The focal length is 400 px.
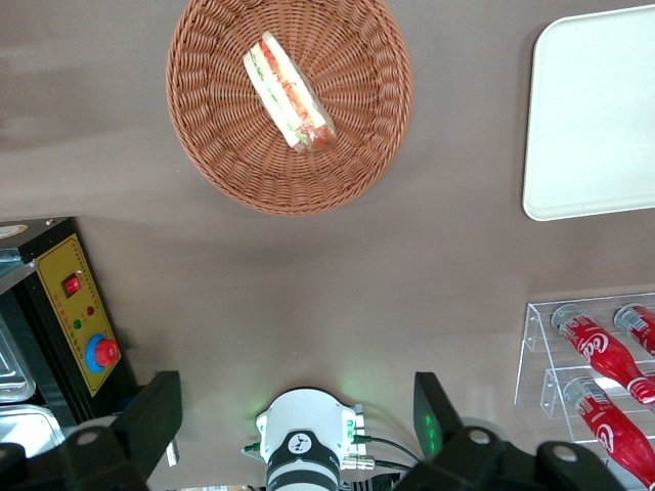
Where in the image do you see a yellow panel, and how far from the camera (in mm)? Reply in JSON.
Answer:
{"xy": [74, 327], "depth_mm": 563}

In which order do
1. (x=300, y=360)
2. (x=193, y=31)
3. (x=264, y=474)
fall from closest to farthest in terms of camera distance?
(x=193, y=31) < (x=300, y=360) < (x=264, y=474)

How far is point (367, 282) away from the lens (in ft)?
2.103

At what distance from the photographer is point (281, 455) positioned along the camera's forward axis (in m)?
0.616

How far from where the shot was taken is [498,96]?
525 millimetres

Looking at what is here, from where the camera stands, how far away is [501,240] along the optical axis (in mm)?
613

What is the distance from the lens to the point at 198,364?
27.87 inches

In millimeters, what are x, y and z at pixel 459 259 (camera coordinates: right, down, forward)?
(203, 13, 626)

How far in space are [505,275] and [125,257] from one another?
0.604 meters

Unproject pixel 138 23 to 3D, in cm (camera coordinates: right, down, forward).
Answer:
(-23.6, -28.1, 48.6)

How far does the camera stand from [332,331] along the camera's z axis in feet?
2.234

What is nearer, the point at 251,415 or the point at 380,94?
the point at 380,94

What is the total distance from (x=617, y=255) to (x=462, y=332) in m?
0.272

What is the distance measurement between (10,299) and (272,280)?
33.6cm

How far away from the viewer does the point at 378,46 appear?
470mm

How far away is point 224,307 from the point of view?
0.658m

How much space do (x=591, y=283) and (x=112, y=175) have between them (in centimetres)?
76.2

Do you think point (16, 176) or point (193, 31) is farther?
point (16, 176)
